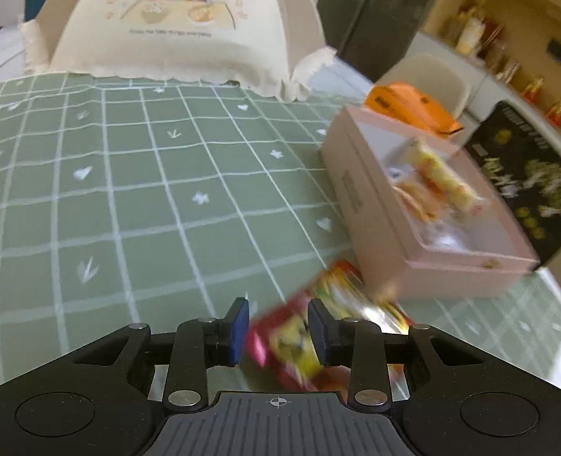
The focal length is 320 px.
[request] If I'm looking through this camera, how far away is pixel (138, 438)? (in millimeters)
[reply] 45 mm
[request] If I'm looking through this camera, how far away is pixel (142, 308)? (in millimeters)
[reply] 172 mm
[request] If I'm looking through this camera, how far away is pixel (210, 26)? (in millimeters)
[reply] 360 mm
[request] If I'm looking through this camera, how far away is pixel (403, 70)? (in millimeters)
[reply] 1091 mm
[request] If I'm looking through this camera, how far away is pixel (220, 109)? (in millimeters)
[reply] 346 mm
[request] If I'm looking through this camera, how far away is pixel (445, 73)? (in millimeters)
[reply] 977 mm
